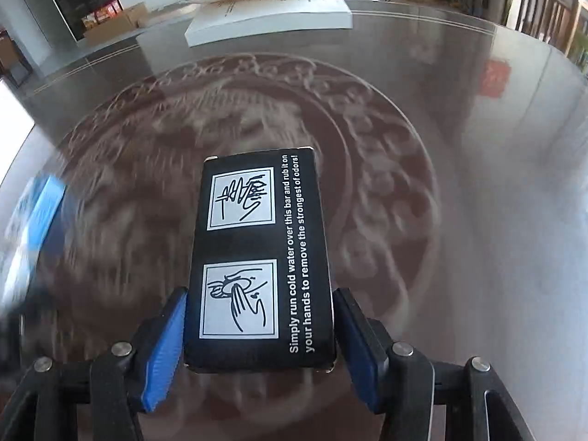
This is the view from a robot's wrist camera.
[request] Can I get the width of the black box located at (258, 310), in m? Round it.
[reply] 0.05 m, roughly.
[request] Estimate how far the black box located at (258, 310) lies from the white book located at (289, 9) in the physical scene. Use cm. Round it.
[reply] Best guess: 33 cm.
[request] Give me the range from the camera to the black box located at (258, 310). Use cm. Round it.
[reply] Roughly 10 cm from the viewpoint.
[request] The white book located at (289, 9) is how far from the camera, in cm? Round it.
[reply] It's roughly 26 cm from the lens.
